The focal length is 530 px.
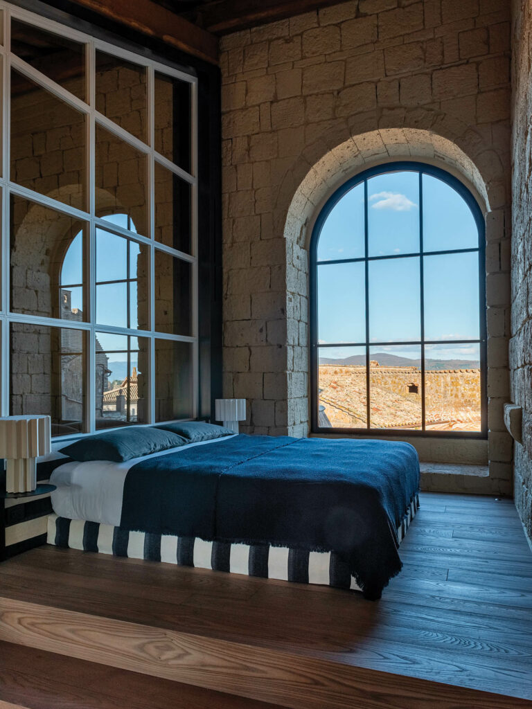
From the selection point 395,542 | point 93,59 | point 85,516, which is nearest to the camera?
point 395,542

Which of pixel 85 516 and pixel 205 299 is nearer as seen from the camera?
pixel 85 516

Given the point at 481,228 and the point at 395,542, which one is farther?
the point at 481,228

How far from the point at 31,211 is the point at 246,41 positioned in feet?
9.91

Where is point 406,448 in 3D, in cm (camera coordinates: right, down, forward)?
(93, 62, 352)

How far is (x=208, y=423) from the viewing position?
4.25 meters

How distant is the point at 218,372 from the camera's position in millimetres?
4953

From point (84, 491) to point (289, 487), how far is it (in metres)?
1.15

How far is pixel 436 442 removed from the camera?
4.73m

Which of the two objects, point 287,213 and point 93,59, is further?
point 287,213

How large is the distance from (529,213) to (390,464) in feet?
4.99

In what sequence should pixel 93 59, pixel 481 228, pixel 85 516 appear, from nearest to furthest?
pixel 85 516, pixel 93 59, pixel 481 228

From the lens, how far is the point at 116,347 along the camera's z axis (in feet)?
12.7

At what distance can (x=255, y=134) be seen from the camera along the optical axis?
196 inches

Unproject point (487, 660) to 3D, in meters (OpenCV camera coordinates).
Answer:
(0.72, 0.99, 1.72)

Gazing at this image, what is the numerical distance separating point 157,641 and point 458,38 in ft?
15.4

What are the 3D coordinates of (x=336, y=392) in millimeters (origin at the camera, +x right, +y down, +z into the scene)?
(687, 376, 5203)

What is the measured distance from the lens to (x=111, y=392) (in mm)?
3867

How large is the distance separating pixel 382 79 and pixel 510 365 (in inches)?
102

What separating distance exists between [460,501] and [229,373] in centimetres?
227

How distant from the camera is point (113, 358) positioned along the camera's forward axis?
152 inches

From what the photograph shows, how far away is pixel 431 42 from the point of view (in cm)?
434

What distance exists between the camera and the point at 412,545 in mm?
2891
